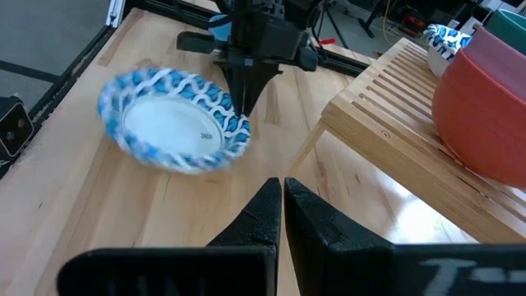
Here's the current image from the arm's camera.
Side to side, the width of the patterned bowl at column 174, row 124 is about 18.1 centimetres.
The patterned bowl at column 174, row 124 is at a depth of 36.2 centimetres.
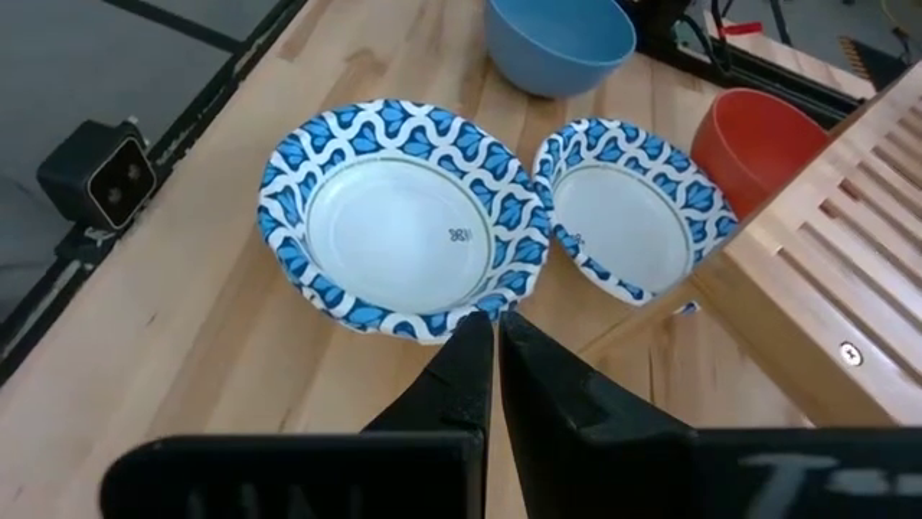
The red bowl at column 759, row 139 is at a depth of 47.3 centimetres.
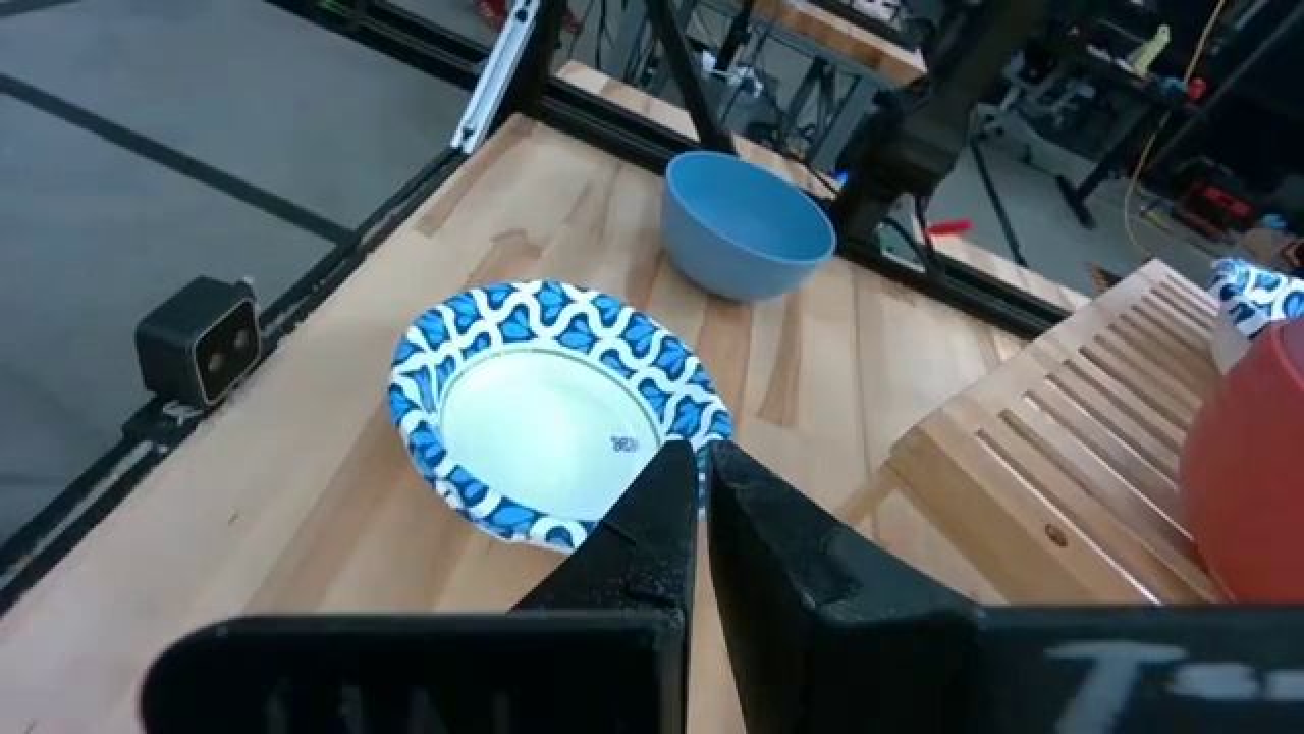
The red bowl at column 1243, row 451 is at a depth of 19.8 centimetres.
